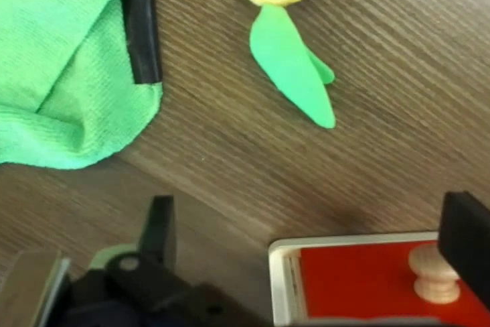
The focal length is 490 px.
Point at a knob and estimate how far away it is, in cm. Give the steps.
Location: (431, 271)
Endpoints: (428, 244), (441, 304)
Size in the image = √((441 − 428)² + (304 − 244)²) = 61 px
True size ≈ 2.7 cm
Depth = focal length × true size / size in the image = 490 × 2.7 / 61 = 21.7 cm
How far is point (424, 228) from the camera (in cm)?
27.0
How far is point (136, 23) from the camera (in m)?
0.236
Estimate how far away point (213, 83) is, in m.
0.251
